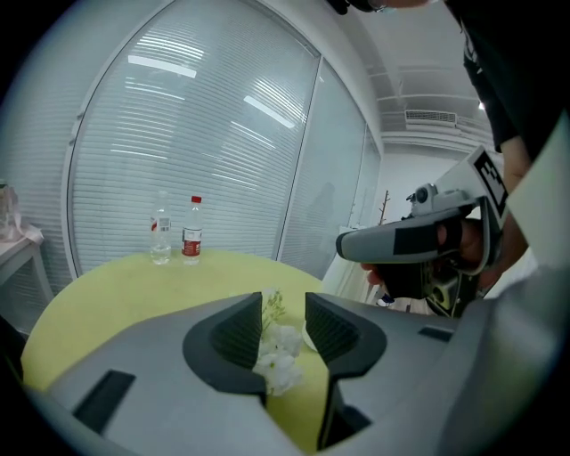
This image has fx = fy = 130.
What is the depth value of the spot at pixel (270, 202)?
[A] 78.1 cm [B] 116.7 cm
A
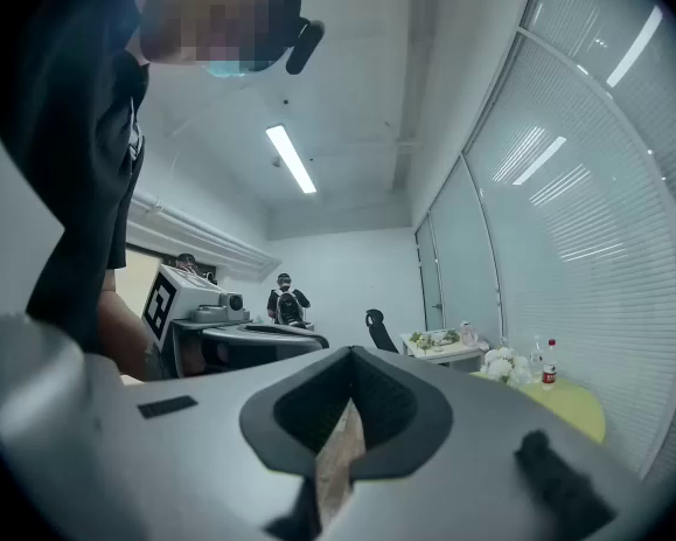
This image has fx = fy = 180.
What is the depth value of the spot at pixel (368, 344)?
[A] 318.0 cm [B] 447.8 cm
A
